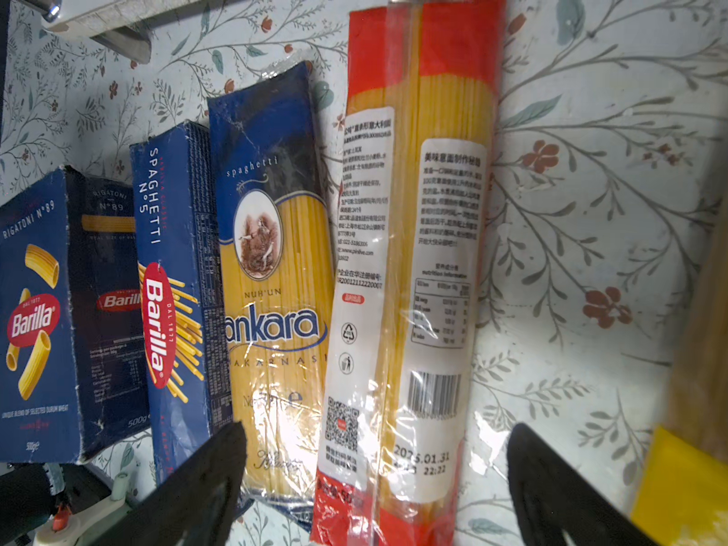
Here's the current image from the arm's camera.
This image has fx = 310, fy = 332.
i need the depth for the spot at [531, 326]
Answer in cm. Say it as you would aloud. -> Sixteen centimetres.
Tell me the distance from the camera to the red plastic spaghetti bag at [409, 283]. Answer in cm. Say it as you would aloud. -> Fifteen centimetres.
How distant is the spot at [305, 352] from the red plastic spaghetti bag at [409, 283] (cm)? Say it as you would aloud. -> Eight centimetres.
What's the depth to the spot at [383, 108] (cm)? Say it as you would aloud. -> Sixteen centimetres.
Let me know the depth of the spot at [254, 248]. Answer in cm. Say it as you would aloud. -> Twenty centimetres.
